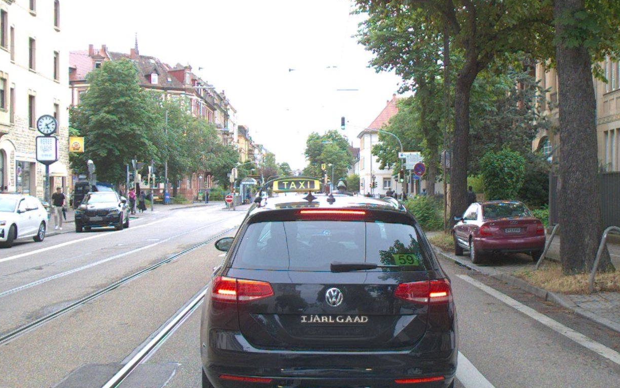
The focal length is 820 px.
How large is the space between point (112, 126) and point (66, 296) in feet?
213

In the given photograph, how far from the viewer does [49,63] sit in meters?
55.1

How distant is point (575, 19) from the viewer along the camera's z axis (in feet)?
44.5

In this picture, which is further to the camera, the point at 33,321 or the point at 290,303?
the point at 33,321

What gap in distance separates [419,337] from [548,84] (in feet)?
134

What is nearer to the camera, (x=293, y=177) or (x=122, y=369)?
(x=293, y=177)

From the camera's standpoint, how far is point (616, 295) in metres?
12.2

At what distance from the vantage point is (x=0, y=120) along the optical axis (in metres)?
43.3

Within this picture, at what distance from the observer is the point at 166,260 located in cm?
1881

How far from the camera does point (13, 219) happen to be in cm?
2433

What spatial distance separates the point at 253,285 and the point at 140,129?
73158 millimetres

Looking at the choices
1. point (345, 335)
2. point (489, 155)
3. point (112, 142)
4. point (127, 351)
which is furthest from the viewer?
point (112, 142)

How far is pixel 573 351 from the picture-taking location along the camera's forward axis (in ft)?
27.2

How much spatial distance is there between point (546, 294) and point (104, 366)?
312 inches

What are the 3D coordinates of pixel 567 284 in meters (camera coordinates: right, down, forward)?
(4.04, 1.36, 12.68)

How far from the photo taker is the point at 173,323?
9.67 meters

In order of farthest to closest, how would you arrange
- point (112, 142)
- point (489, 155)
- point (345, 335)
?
point (112, 142) > point (489, 155) > point (345, 335)

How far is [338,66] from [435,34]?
11.8 ft

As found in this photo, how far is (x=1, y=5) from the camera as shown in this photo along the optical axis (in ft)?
142

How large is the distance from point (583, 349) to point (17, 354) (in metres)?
5.70

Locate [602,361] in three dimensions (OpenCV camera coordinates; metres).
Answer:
(2.84, 1.55, 7.84)

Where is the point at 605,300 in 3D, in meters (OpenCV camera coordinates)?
(4.36, 1.50, 11.91)

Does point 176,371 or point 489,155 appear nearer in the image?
point 176,371
